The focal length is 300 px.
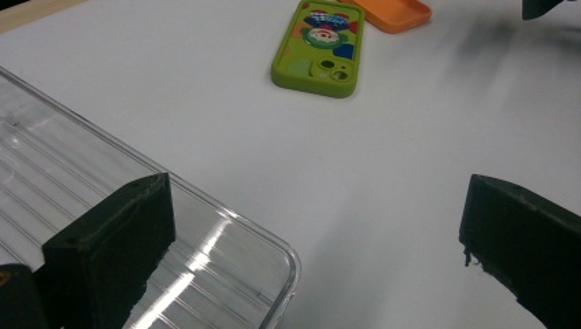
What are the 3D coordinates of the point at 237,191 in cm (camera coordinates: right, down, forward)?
(-3.4, 1.7, 19.3)

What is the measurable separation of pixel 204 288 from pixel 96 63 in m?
0.228

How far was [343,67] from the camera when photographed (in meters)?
0.263

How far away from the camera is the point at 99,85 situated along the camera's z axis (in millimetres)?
246

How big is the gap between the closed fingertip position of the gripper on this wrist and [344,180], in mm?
95

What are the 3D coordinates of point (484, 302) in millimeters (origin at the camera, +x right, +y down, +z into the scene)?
(107, 76, 162)

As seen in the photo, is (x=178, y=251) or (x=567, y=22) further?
(x=567, y=22)

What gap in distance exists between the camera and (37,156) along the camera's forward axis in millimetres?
199

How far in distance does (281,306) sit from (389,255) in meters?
0.069

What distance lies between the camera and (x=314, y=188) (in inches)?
7.81

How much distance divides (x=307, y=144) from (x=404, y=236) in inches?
3.59

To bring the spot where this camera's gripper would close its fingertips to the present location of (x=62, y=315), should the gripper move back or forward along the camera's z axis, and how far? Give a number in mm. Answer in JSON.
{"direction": "back", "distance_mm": 59}

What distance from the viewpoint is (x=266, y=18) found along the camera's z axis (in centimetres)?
32.8

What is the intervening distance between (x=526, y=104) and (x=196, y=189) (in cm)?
29.6

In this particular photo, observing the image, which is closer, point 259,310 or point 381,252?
point 259,310

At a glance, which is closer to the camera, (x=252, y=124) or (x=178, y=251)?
(x=178, y=251)

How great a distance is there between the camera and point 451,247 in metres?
0.180

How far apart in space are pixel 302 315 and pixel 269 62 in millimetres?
217

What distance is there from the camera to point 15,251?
0.162m

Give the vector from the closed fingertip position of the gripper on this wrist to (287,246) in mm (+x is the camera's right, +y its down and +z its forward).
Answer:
(-12, 40, 60)

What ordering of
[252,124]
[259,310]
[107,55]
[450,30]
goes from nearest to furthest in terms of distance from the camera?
[259,310] → [252,124] → [107,55] → [450,30]

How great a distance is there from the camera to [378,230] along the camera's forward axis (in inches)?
7.21

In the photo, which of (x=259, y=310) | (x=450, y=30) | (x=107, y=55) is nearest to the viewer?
(x=259, y=310)

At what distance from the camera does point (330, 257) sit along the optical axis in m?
0.171

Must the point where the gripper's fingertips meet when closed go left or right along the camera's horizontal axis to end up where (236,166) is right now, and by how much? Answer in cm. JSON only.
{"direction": "left", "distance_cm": 4.7}

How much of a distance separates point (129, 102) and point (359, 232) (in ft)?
0.661

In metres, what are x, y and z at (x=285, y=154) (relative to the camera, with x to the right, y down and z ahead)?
(-0.003, -0.008, 0.214)
